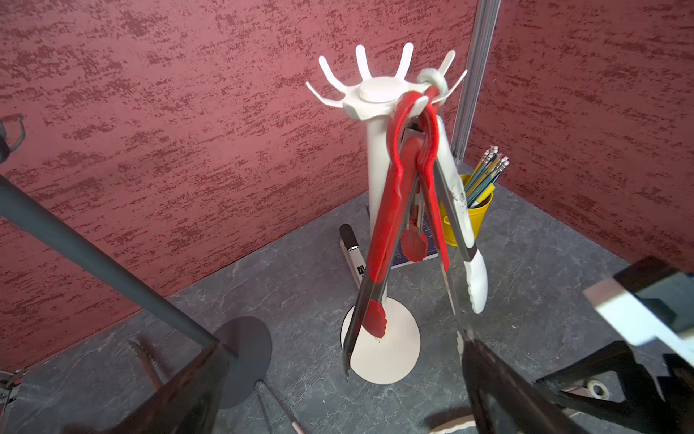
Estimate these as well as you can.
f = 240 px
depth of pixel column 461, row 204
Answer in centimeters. 20cm.
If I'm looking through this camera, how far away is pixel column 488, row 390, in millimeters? 79mm.
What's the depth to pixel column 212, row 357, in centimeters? 9cm.
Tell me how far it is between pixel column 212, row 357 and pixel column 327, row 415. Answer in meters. 0.38m.
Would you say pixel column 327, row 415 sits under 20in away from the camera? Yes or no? Yes.
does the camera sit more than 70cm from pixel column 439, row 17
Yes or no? No.
